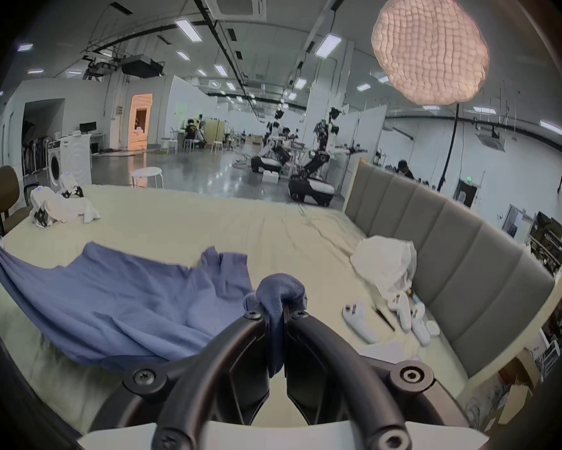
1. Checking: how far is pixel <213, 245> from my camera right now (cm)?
Approx. 58.4 cm
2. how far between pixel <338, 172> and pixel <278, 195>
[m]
Approx. 1.578 m
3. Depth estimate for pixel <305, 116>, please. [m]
Approx. 5.142 m
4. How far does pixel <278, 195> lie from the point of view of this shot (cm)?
Approx. 281.9 cm
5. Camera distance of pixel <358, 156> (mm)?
Approx. 2819 mm
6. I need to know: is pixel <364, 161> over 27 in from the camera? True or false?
True
